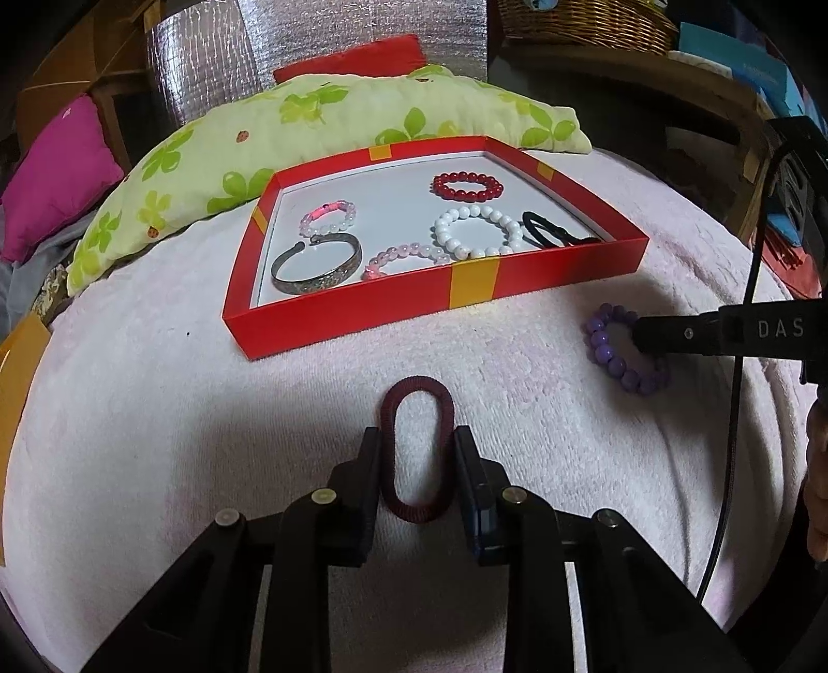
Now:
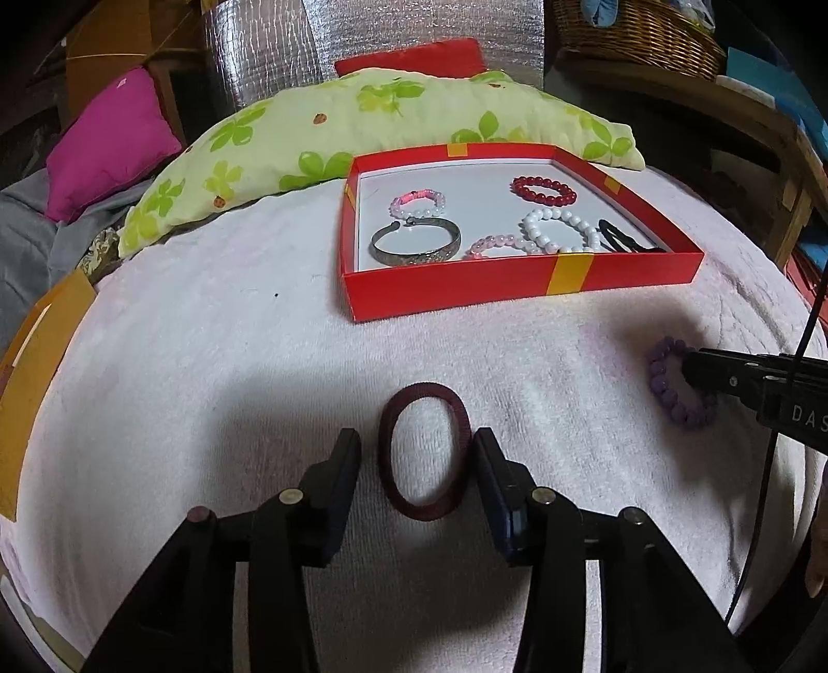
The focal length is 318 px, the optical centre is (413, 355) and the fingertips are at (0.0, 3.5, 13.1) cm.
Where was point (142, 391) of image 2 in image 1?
[84, 439]
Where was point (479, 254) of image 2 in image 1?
[376, 271]
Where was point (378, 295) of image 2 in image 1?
[264, 332]
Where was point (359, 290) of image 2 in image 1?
[247, 328]
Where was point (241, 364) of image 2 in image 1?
[156, 410]
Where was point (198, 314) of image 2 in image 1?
[125, 357]
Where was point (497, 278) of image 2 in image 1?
[391, 298]
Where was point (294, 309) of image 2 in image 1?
[204, 348]
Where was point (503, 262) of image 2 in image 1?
[397, 280]
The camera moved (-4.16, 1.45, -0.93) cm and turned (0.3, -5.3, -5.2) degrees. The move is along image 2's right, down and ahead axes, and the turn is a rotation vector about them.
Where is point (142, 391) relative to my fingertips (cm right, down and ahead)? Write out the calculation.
In image 1: (84, 439)
Lens distortion: too large to triangulate
Depth ≈ 15.6 cm
Right of the camera ≈ -18.5 cm
Down from the camera ≈ 2.5 cm
Offset = (right, down, depth) - fingertips = (-18.5, 2.5, 15.6) - (0.0, 3.5, 13.1) = (-18.5, -1.0, 2.5) cm
If I closed now, would that point be between the fingertips? no
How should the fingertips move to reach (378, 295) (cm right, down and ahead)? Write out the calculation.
In image 1: (264, 332)
Lens distortion: too large to triangulate
Depth ≈ 16.1 cm
Right of the camera = (x - centre x) · depth / focal length = (378 - 413) · 16.1 / 318 = -1.8 cm
Down from the camera = (y - centre y) · depth / focal length = (295 - 355) · 16.1 / 318 = -3.0 cm
Offset = (right, down, depth) - fingertips = (-1.8, -3.0, 16.1) - (0.0, 3.5, 13.1) = (-1.8, -6.5, 3.0) cm
If I closed now, would that point be between the fingertips? no
